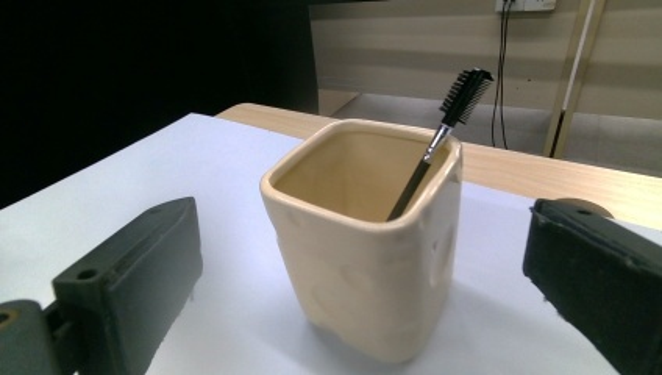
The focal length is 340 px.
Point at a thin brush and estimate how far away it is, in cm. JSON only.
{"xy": [470, 86], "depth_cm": 15.2}
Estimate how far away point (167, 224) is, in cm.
7.6
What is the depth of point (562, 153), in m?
1.305
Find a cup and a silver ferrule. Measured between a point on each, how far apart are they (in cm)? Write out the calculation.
Cup: at (369, 264), depth: about 13.8 cm
Silver ferrule: at (444, 128), depth: about 16.3 cm
Gap in the image plane: about 7.1 cm
Depth gap = 16.3 - 13.8 = 2.5 cm
Total distance = sqrt(gap in the image plane^2 + depth gap^2) = sqrt(7.1^2 + 2.5^2) = 7.5 cm
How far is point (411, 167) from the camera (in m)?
0.192
